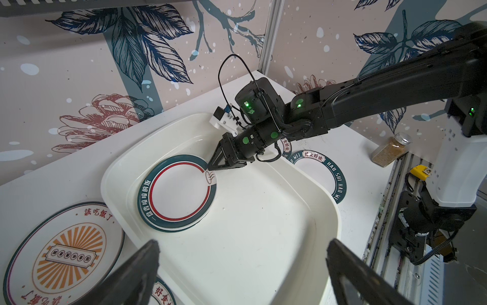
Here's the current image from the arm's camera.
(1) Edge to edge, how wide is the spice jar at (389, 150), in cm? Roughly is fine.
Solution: 6 centimetres
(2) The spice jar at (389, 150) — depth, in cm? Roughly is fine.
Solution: 55 centimetres
